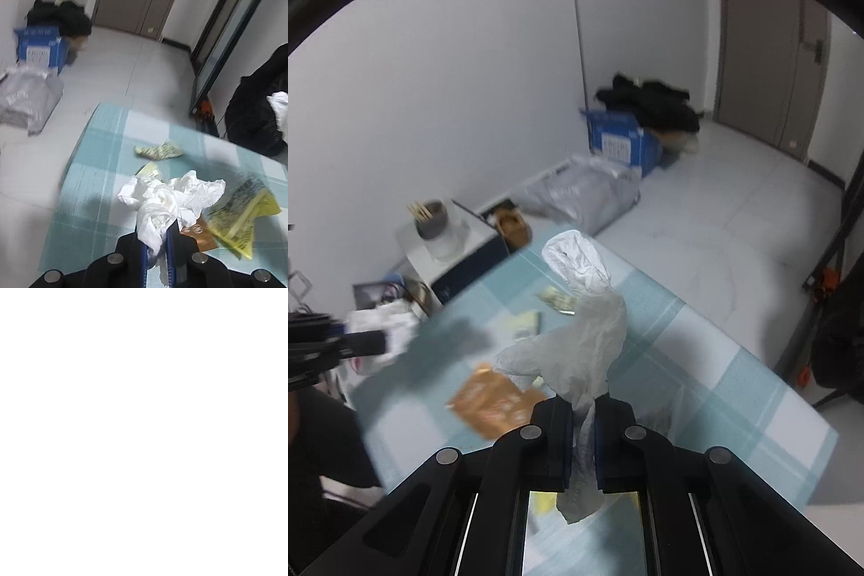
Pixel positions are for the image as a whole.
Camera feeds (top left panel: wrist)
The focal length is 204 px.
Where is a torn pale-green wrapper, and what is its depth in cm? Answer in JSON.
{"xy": [159, 151], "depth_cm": 28.7}
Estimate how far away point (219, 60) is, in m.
0.847
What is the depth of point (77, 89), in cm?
100.5
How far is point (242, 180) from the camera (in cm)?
33.2
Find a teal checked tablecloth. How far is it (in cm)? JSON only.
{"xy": [96, 182], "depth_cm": 23.9}
